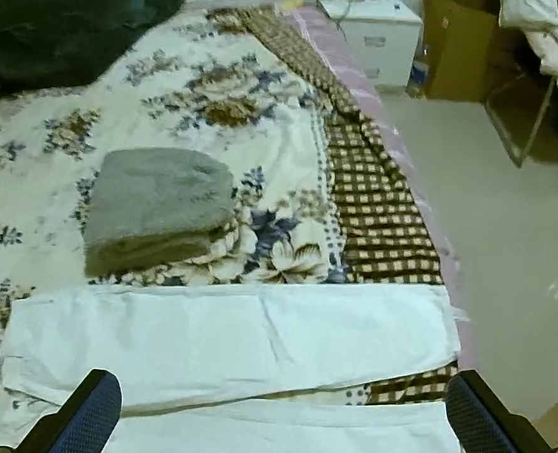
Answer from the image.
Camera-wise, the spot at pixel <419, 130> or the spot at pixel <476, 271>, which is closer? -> The spot at pixel <476, 271>.
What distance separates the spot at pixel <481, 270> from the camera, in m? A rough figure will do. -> That's 1.3m.
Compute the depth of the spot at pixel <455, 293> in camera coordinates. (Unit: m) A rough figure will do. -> Around 0.7m.
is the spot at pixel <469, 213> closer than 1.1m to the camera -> no
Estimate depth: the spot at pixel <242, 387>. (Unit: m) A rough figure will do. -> Approximately 0.6m.
